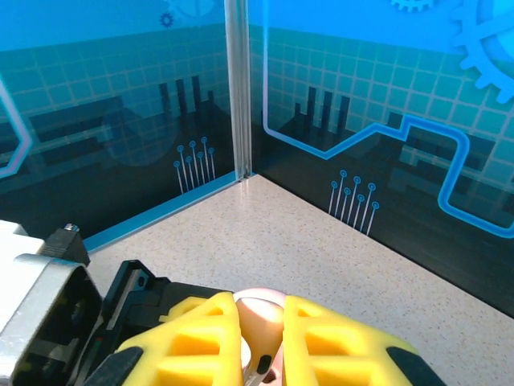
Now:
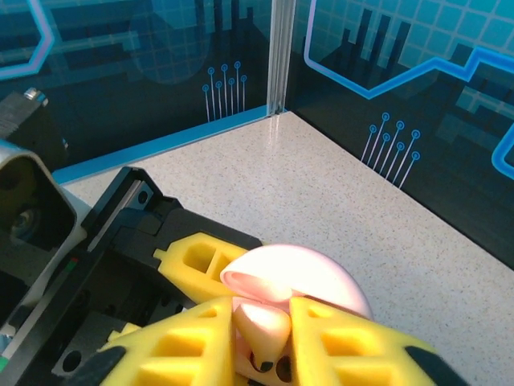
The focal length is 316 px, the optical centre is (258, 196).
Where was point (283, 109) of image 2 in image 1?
[251, 173]
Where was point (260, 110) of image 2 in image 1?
[230, 176]
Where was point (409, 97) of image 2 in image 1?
[360, 156]
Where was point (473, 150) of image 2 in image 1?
[422, 197]
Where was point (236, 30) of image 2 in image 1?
[200, 111]
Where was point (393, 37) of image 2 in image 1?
[337, 108]
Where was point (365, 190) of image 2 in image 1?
[336, 242]
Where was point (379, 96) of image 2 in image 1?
[334, 156]
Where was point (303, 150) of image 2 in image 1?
[274, 211]
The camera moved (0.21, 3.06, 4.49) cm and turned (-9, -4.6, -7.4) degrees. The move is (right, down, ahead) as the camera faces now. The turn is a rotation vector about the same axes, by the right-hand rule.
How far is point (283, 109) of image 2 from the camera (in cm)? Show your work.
In image 1: (251, 173)
Lens distortion: small
Corrected for the turn = (251, 173) rotated by (9, 4.6, 7.4) degrees = (283, 123)
Shift in y = 123 − 109 = 14 px
Pixels from centre = 123 − 196 = -73 px
Depth = (focal length × move down − pixels from centre × move ahead) / shift = (316 × 3.06 − (-73) × 4.49) / 14 = (966.96 − (-327.77)) / 14 = 1294.73 / 14 = 92.5 cm
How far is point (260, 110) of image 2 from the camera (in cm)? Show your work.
In image 1: (230, 176)
Lens distortion: small
Corrected for the turn = (230, 176) rotated by (9, 4.6, 7.4) degrees = (261, 124)
Shift in y = 124 − 110 = 14 px
Pixels from centre = 124 − 196 = -72 px
Depth = (focal length × move down − pixels from centre × move ahead) / shift = (316 × 3.06 − (-72) × 4.49) / 14 = (966.96 − (-323.28)) / 14 = 1290.24 / 14 = 92.2 cm
